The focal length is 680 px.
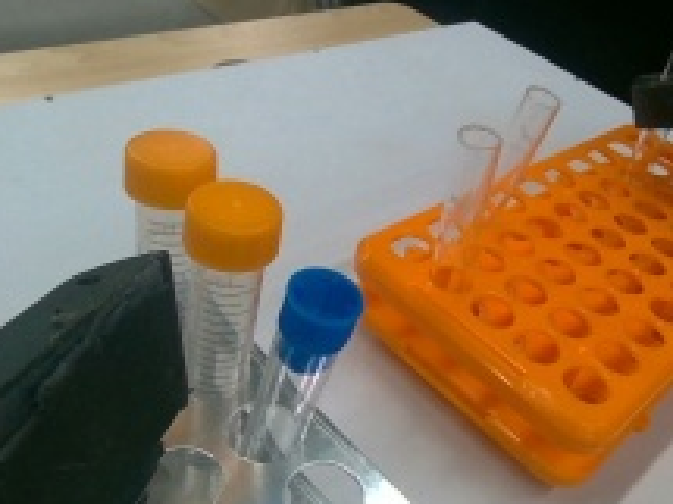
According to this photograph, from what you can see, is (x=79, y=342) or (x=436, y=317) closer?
(x=79, y=342)

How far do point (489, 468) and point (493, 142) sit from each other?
12.6 cm

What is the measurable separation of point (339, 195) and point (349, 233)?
1.36 inches

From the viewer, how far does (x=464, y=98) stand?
513 mm

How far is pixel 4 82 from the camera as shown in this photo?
0.471 m

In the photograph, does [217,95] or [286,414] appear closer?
[286,414]

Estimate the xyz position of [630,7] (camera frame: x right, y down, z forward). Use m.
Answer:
(0.508, -0.424, 1.115)

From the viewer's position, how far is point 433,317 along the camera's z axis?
0.255m

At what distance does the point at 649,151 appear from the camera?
0.380 meters

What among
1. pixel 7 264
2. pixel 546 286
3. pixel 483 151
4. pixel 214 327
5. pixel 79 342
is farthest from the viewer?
pixel 7 264

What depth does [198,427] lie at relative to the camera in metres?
0.172

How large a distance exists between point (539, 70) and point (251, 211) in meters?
0.493

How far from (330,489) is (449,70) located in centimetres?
44.8

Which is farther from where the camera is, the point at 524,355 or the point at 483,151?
the point at 524,355

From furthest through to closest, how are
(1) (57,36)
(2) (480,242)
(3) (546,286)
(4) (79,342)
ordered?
(1) (57,36), (2) (480,242), (3) (546,286), (4) (79,342)

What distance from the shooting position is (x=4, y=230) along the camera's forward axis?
33.2cm

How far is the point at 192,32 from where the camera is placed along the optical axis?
0.576 metres

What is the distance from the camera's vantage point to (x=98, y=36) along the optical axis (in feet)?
6.514

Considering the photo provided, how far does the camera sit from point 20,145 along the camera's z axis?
0.383m

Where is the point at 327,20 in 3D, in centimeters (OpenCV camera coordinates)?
(-0.6, -21.6, 64.5)

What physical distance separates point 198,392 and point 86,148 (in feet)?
0.820

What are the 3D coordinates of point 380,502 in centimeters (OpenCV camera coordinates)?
(1.1, 6.0, 16.2)

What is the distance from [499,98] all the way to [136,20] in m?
1.785
